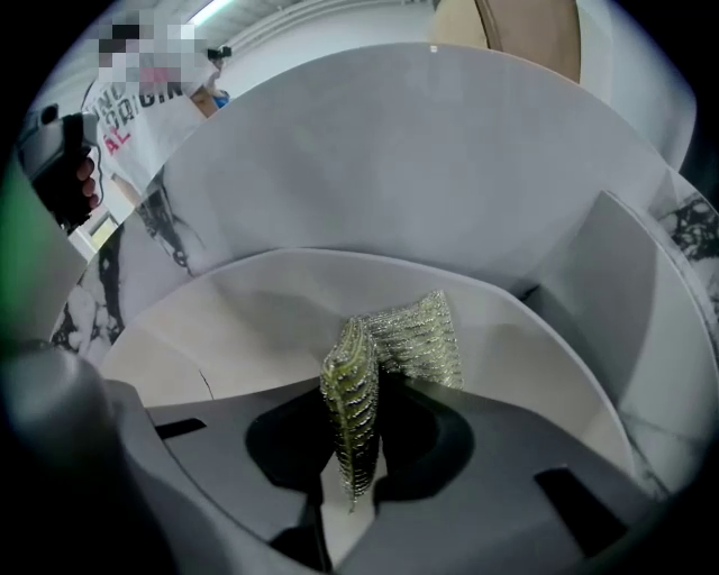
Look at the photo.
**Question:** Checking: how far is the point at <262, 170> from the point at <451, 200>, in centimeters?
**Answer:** 8.6 centimeters

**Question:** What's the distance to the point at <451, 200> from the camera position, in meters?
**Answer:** 0.068 meters

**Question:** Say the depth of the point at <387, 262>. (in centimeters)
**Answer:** 9.0 centimeters

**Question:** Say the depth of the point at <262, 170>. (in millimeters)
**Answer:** 60 millimeters

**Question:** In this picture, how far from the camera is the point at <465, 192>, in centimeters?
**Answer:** 6.4 centimeters

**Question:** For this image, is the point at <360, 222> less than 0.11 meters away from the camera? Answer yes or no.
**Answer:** Yes

